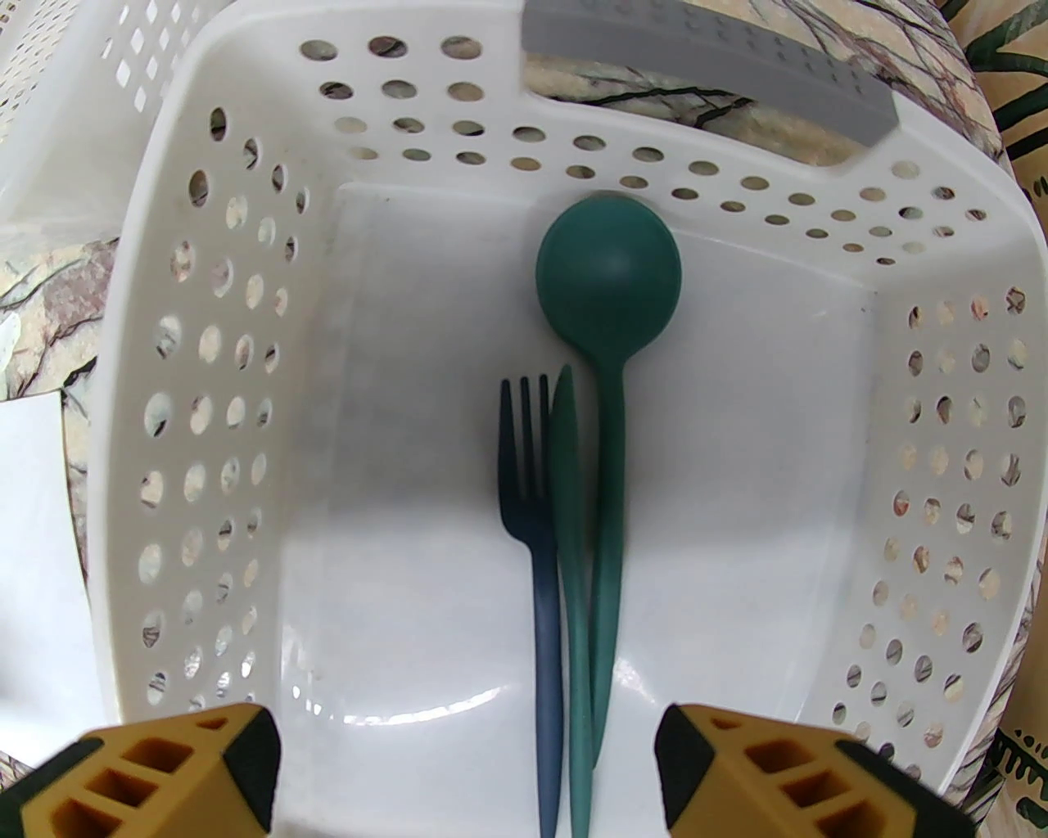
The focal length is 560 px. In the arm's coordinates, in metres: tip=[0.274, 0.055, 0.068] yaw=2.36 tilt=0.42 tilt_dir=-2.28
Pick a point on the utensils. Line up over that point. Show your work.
Utensils: at (569, 492)
Spot straight below the gripper: (489, 576)
Error right in the picture ≈ 0.022 m
Error up in the picture ≈ 0.026 m
Picture right, in the arm's axes = (cos(yaw), sin(yaw)) = (cos(2.36), sin(2.36)) = (-0.710, 0.704)
Picture up, in the arm's axes = (-sin(yaw), cos(yaw)) = (-0.704, -0.710)
Move = error right × picture right + error up × picture up = 0.022 × (-0.710, 0.704) + 0.026 × (-0.704, -0.710) = (-0.034, -0.003) m
New position = tip + move = (0.274, 0.055) + (-0.034, -0.003) = (0.240, 0.052) m
Length of the move = √((-0.034)² + (-0.003)²) = 0.034 m
Lined up before moving (within 0.02 m)? 0.034 ≥ 0.02, so no
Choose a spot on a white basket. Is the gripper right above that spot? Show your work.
White basket: at (124, 344)
Spot straight below the gripper: (489, 576)
Error right in the picture ≈ -0.062 m
Error up in the picture ≈ 0.064 m
Picture right, in the arm's axes = (cos(yaw), sin(yaw)) = (cos(2.36), sin(2.36)) = (-0.710, 0.704)
Picture up, in the arm's axes = (-sin(yaw), cos(yaw)) = (-0.704, -0.710)
Move = error right × picture right + error up × picture up = -0.062 × (-0.710, 0.704) + 0.064 × (-0.704, -0.710) = (-0.001, -0.089) m
New position = tip + move = (0.274, 0.055) + (-0.001, -0.089) = (0.273, -0.034) m
Length of the move = √((-0.001)² + (-0.089)²) = 0.089 m
Lined up (within 0.02 m)? 0.089 ≥ 0.02, so no
